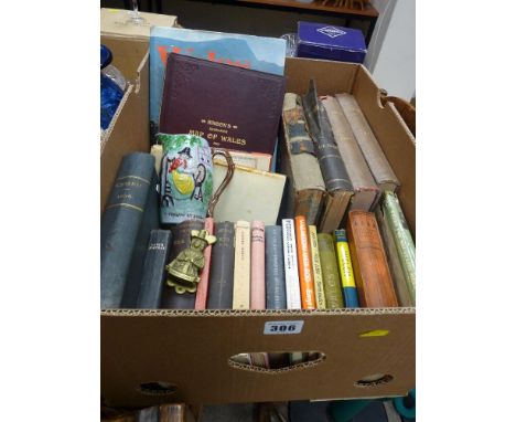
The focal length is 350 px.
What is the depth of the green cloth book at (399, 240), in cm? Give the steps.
Edges: (383, 198), (415, 303)
Actual span ≈ 20.4 cm
Span in the image = √((415 - 383)² + (303 - 198)²) = 110 px
Depth = focal length · actual span / span in the image = 350 · 20.4 / 110 = 64.9 cm
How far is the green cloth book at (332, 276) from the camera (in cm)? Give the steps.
Edges: (325, 232), (335, 308)
Actual span ≈ 13.9 cm
Span in the image = √((335 - 325)² + (308 - 232)²) = 77 px
Depth = focal length · actual span / span in the image = 350 · 13.9 / 77 = 63.2 cm
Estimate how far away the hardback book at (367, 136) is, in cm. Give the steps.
Edges: (342, 93), (392, 191)
Actual span ≈ 26.6 cm
Span in the image = √((392 - 342)² + (191 - 93)²) = 110 px
Depth = focal length · actual span / span in the image = 350 · 26.6 / 110 = 84.6 cm
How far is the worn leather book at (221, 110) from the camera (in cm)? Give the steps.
Edges: (162, 93), (280, 118)
Actual span ≈ 28.5 cm
Span in the image = √((280 - 162)² + (118 - 93)²) = 121 px
Depth = focal length · actual span / span in the image = 350 · 28.5 / 121 = 82.4 cm
